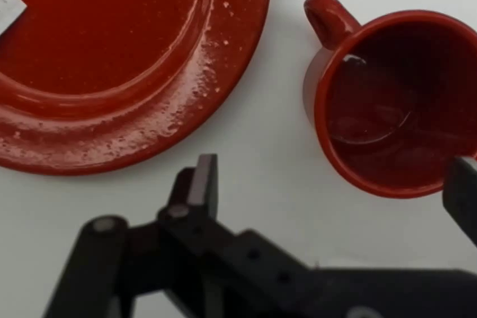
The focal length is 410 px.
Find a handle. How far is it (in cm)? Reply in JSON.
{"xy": [334, 25], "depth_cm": 21.3}
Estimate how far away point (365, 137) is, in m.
0.28
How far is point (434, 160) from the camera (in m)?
0.23
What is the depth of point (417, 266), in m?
0.30
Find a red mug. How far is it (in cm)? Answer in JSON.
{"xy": [404, 92], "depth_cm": 27.5}
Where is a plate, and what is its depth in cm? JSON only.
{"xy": [111, 70], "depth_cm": 26.9}
